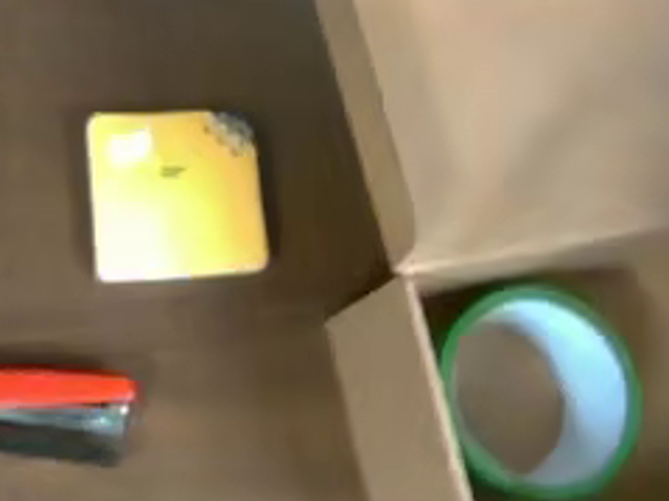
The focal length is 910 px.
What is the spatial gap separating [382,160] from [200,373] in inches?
5.27

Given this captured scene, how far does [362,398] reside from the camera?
41.7cm

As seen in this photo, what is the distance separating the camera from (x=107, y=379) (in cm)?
39.0

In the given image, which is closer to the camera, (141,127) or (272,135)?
(141,127)

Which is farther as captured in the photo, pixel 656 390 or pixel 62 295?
pixel 656 390

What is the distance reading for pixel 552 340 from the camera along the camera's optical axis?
45.1cm

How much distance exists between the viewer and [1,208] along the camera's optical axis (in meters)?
0.412

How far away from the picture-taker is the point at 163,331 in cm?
42.0

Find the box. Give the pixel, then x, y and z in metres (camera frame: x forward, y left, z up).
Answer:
(566, 37), at (0.397, -0.091, 0.087)

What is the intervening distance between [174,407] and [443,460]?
132 millimetres

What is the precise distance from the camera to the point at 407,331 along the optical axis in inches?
14.11

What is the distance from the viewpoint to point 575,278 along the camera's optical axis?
1.593ft

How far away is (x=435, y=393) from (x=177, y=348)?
5.23 inches

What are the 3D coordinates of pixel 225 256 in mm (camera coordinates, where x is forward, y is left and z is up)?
(424, 52, -3)

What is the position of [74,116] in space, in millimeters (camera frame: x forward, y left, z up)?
(434, 128, 66)

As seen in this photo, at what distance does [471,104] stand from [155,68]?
0.540 ft

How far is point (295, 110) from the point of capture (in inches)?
18.38

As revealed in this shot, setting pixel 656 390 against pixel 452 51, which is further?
pixel 656 390
